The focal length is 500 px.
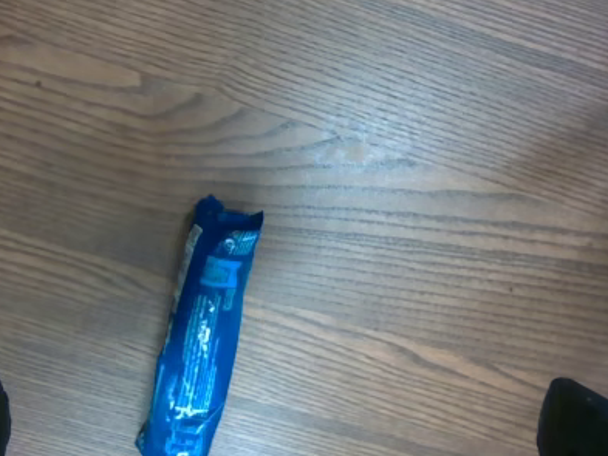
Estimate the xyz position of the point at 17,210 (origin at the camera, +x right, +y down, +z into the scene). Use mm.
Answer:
(-188, -11, 316)

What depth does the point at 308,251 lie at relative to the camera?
34.3 centimetres

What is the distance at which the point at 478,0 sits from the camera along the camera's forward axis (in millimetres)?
332

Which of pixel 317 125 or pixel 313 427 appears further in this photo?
pixel 313 427

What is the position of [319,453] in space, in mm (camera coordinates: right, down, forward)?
(11, 164, 367)

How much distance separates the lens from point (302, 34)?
32.2 centimetres

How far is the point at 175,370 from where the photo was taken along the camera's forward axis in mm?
306

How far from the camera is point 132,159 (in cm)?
32.0

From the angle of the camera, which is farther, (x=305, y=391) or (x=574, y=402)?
(x=305, y=391)

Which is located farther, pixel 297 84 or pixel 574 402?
pixel 297 84

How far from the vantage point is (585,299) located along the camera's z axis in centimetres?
37.2

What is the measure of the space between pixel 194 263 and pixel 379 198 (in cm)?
13.1

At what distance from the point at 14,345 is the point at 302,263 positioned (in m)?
0.205

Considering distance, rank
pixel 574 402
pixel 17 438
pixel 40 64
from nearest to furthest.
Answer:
pixel 574 402
pixel 40 64
pixel 17 438

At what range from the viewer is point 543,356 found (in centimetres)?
37.5

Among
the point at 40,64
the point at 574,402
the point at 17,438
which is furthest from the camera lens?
the point at 17,438

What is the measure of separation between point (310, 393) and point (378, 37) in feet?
0.808

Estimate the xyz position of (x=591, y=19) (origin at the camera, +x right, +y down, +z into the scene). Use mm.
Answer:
(188, -137, 342)

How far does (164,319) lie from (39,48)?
0.193 metres

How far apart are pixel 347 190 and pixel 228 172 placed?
0.080 metres

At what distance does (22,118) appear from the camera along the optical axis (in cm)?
30.8

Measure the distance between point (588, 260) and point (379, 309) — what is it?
5.98 inches

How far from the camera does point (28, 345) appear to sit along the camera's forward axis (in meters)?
0.330
